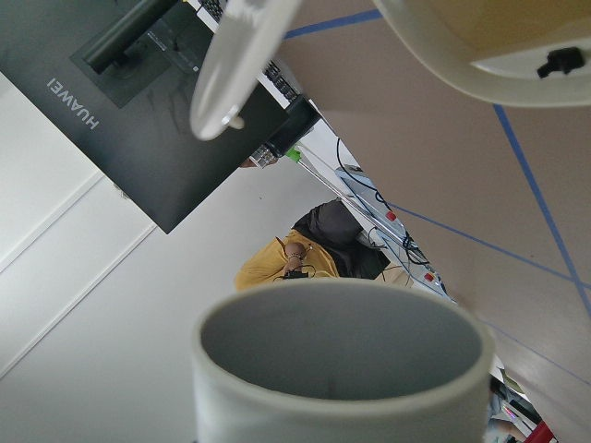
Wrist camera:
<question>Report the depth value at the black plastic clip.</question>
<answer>About 0.146 m.</answer>
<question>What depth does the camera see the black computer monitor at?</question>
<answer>About 0.745 m.</answer>
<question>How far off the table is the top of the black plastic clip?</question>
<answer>About 0.134 m.</answer>
